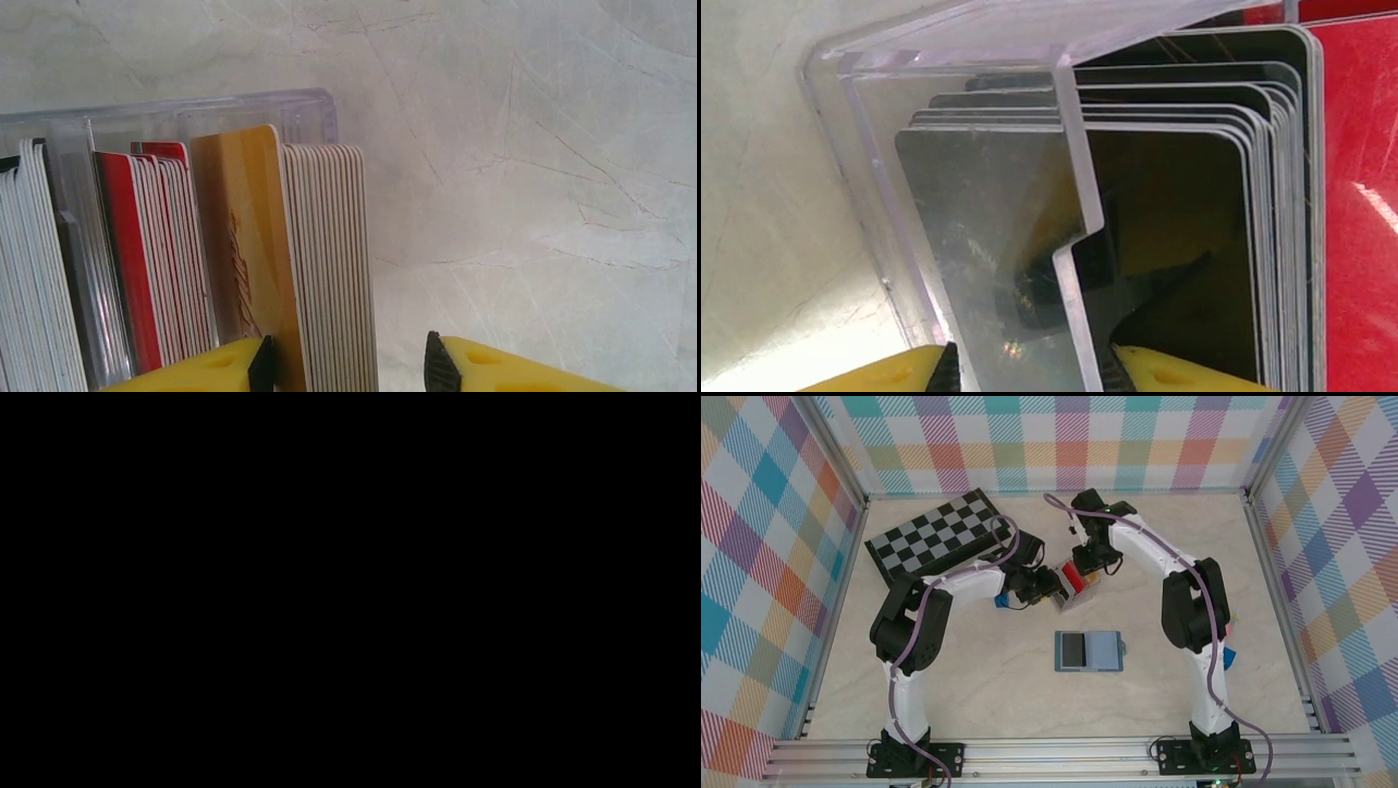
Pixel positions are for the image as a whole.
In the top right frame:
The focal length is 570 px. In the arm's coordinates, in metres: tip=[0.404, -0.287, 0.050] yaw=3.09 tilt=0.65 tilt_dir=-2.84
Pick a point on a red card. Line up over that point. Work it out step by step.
Red card: pixel (1397, 218)
Spot straight below the gripper: (1030, 375)
Gap right in the picture ≈ 0.052 m
Gap up in the picture ≈ 0.024 m
Picture right, in the arm's axes = (cos(yaw), sin(yaw)) = (cos(3.09), sin(3.09)) = (-0.999, 0.052)
Picture up, in the arm's axes = (-sin(yaw), cos(yaw)) = (-0.052, -0.999)
Move = gap right × picture right + gap up × picture up = 0.052 × (-0.999, 0.052) + 0.024 × (-0.052, -0.999) = (-0.053, -0.021) m
Goal = tip + move = (0.404, -0.287) + (-0.053, -0.021) = (0.351, -0.308) m
Distance to move = √((-0.053)² + (-0.021)²) = 0.057 m
Lined up to begin with (within 0.02 m)? 0.057 ≥ 0.02, so no
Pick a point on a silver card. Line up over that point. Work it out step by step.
Silver card: pixel (993, 261)
Spot straight below the gripper: (1030, 375)
Gap right in the picture ≈ -0.005 m
Gap up in the picture ≈ 0.020 m
Picture right, in the arm's axes = (cos(yaw), sin(yaw)) = (cos(3.09), sin(3.09)) = (-0.999, 0.052)
Picture up, in the arm's axes = (-sin(yaw), cos(yaw)) = (-0.052, -0.999)
Move = gap right × picture right + gap up × picture up = -0.005 × (-0.999, 0.052) + 0.020 × (-0.052, -0.999) = (0.004, -0.020) m
Goal = tip + move = (0.404, -0.287) + (0.004, -0.020) = (0.408, -0.307) m
Distance to move = √(0.004² + (-0.020)²) = 0.02040 m
Lined up to begin with (within 0.02 m)? 0.02040 ≥ 0.02, so no
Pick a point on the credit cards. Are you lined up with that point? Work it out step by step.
Credit cards: pixel (1179, 231)
Spot straight below the gripper: (1030, 375)
Gap right in the picture ≈ 0.008 m
Gap up in the picture ≈ 0.029 m
Picture right, in the arm's axes = (cos(yaw), sin(yaw)) = (cos(3.09), sin(3.09)) = (-0.999, 0.052)
Picture up, in the arm's axes = (-sin(yaw), cos(yaw)) = (-0.052, -0.999)
Move = gap right × picture right + gap up × picture up = 0.008 × (-0.999, 0.052) + 0.029 × (-0.052, -0.999) = (-0.010, -0.029) m
Goal = tip + move = (0.404, -0.287) + (-0.010, -0.029) = (0.394, -0.316) m
Distance to move = √((-0.010)² + (-0.029)²) = 0.031 m
Lined up (within 0.02 m)? 0.031 ≥ 0.02, so no
